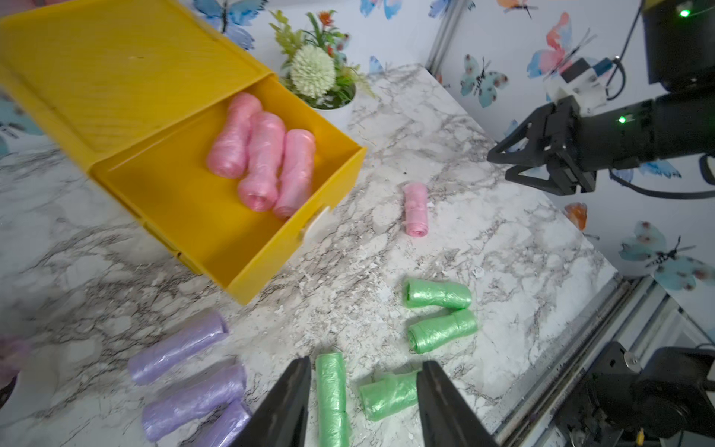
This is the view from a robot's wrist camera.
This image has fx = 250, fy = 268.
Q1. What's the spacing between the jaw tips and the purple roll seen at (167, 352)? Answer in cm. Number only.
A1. 32.4

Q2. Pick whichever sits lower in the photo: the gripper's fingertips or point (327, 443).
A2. Point (327, 443)

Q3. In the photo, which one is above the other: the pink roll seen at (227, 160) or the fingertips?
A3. The pink roll seen at (227, 160)

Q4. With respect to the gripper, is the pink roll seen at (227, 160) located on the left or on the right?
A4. left

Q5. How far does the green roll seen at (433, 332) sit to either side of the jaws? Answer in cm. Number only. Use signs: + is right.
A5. +10.6

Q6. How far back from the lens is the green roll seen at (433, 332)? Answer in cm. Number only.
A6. 36.7

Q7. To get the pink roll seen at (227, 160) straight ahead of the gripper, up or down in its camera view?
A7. up

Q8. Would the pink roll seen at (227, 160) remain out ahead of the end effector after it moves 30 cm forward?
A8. No

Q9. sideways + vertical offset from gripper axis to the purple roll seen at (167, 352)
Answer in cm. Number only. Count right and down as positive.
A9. [-23.3, +17.4]

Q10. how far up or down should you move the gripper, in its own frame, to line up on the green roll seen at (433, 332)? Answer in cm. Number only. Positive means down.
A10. +20.6

